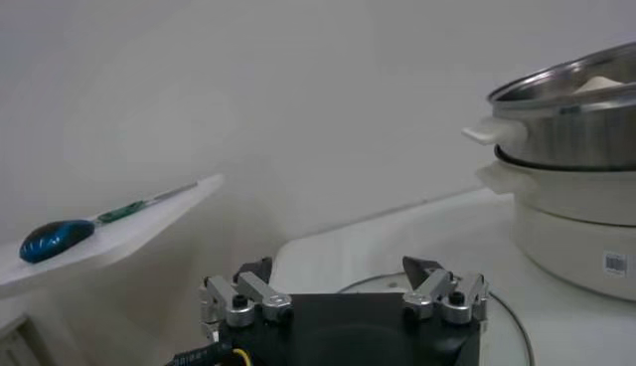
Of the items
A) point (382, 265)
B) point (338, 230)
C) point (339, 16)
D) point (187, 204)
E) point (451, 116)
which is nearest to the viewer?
point (187, 204)

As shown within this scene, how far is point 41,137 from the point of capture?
27.50 inches

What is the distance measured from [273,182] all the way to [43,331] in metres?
0.801

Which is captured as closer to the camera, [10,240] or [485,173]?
[485,173]

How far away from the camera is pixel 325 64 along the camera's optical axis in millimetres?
653

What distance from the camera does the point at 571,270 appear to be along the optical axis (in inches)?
14.20

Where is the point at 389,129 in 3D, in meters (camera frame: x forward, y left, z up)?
(0.695, -0.147, 0.116)

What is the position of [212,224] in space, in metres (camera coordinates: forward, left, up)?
(0.769, 0.253, -0.094)

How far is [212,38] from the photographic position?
0.636 metres

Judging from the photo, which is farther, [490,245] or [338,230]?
[338,230]

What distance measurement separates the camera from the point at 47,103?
2.217ft

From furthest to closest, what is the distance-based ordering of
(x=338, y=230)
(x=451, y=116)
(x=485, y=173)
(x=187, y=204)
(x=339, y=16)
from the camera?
(x=338, y=230) > (x=451, y=116) > (x=339, y=16) > (x=187, y=204) > (x=485, y=173)

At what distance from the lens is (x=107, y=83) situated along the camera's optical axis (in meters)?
0.663

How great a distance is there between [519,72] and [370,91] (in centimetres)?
30.1

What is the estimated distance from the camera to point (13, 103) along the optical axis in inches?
26.61

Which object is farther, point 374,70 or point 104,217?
point 374,70

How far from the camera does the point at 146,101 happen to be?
67.5 centimetres

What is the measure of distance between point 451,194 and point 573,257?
0.394 metres

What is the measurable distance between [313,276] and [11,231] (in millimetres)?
753

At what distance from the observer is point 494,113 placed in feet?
1.316

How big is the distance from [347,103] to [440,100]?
194 mm

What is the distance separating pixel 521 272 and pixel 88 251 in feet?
1.774

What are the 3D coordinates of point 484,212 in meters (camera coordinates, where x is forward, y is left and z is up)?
(0.619, -0.314, -0.053)
